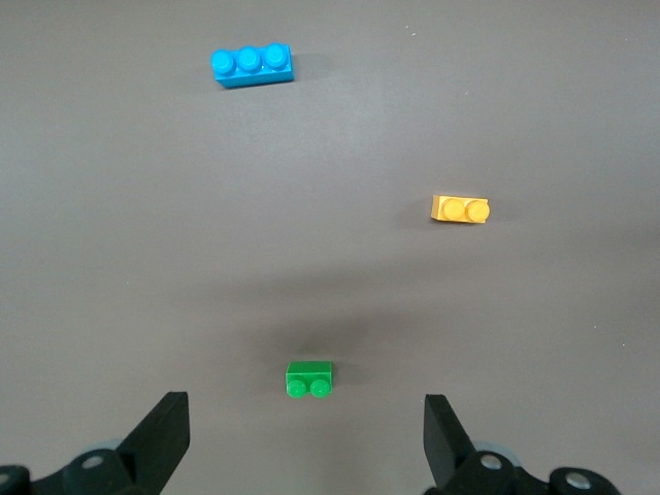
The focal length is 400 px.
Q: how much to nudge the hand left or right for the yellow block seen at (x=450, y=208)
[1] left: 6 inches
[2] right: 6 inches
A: 2
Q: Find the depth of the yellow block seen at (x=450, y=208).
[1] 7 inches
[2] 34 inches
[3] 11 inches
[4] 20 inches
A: 4
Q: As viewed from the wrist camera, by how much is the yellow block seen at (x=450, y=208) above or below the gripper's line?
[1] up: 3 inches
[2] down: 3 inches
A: 1
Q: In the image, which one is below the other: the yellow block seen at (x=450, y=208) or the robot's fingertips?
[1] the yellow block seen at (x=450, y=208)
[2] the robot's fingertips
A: 2
